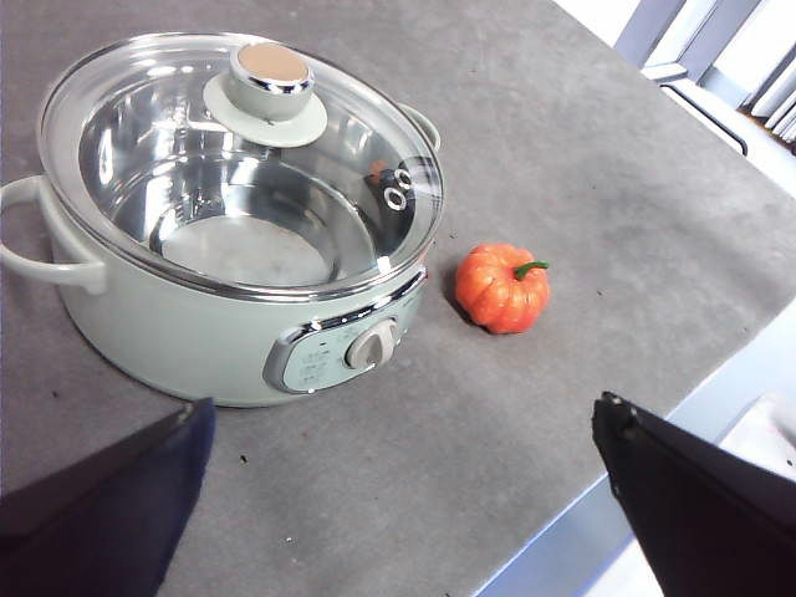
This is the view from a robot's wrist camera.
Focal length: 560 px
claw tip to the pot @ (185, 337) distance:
0.213 metres
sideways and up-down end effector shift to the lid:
left 0.132 metres and up 0.017 metres
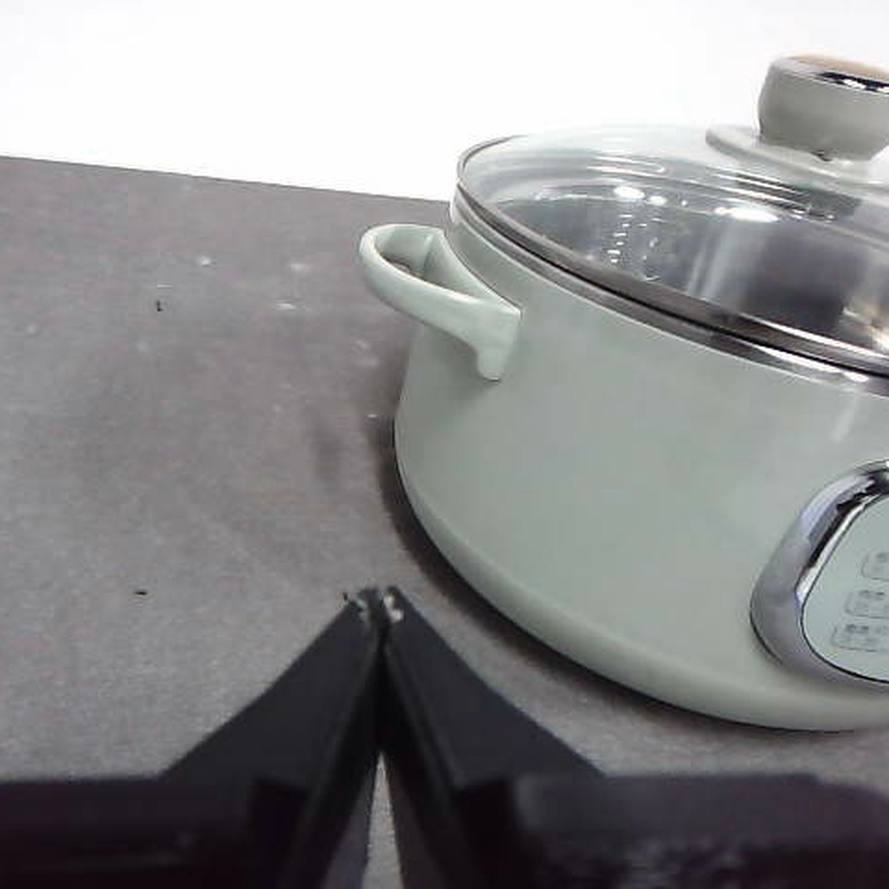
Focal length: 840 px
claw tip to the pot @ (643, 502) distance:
0.131 metres
